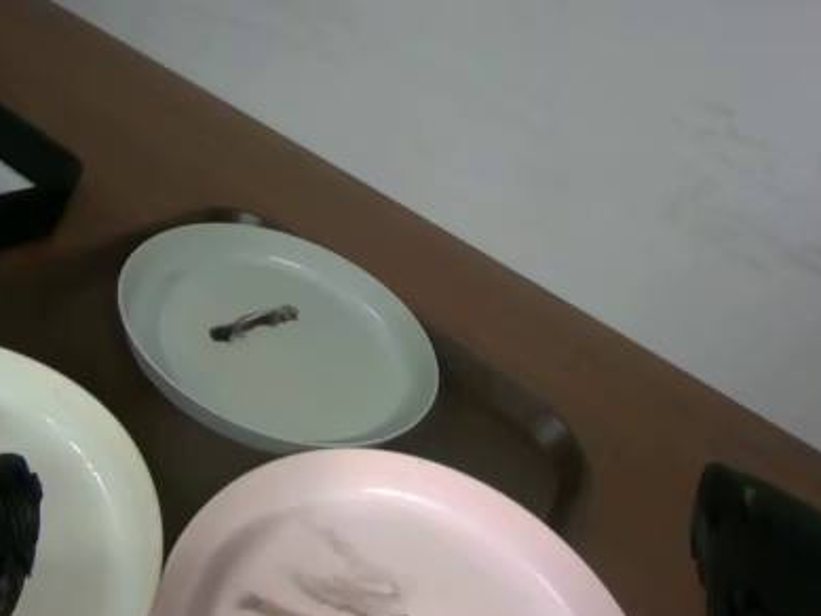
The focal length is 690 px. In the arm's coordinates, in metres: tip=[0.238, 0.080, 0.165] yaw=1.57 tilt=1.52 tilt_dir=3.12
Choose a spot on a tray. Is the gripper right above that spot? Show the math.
Tray: at (41, 309)
Where the gripper would land: below the picture
Gap right in the picture ≈ -0.109 m
Gap up in the picture ≈ 0.224 m
Picture right, in the arm's axes = (cos(yaw), sin(yaw)) = (cos(1.57), sin(1.57)) = (0.001, 1.000)
Picture up, in the arm's axes = (-sin(yaw), cos(yaw)) = (-1.000, 0.001)
Move = gap right × picture right + gap up × picture up = -0.109 × (0.001, 1.000) + 0.224 × (-1.000, 0.001) = (-0.224, -0.109) m
Goal = tip + move = (0.238, 0.080) + (-0.224, -0.109) = (0.014, -0.029) m
Length of the move = √((-0.224)² + (-0.109)²) = 0.249 m
Lined up (within 0.02 m)? 0.249 ≥ 0.02, so no
